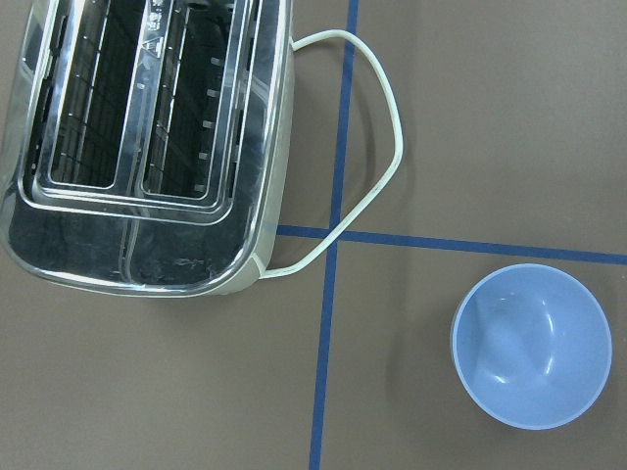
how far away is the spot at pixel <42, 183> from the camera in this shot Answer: Around 253 millimeters.
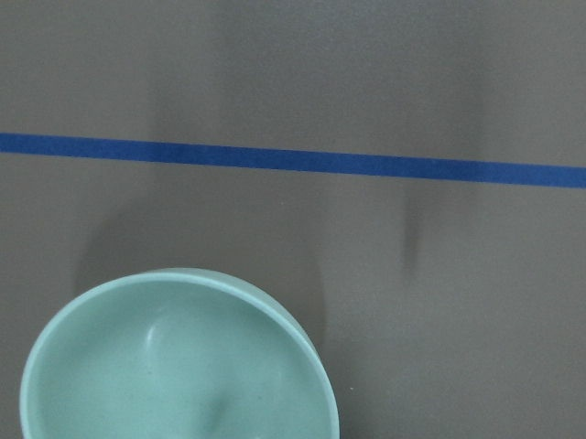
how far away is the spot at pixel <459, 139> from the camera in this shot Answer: Around 202 millimeters.
